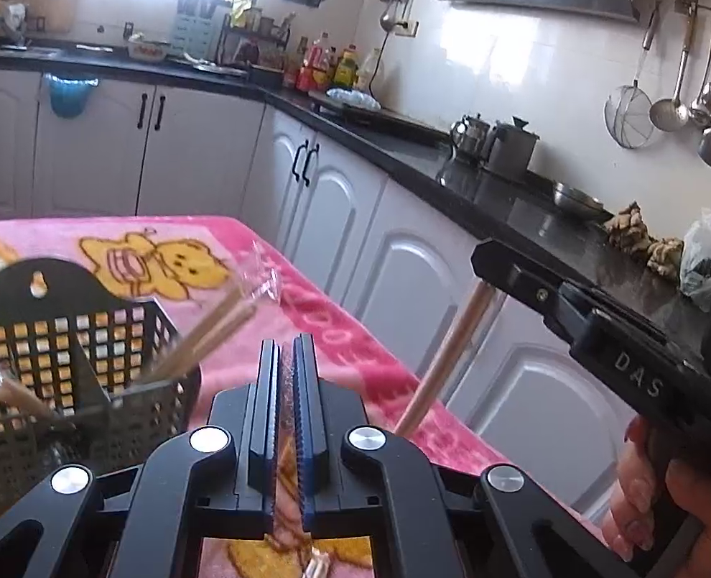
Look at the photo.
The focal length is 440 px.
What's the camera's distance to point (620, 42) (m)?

0.91

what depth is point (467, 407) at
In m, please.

0.72

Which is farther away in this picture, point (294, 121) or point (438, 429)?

point (294, 121)

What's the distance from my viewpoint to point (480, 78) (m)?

1.38

